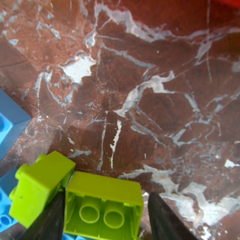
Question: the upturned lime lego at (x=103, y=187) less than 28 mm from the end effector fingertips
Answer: Yep.

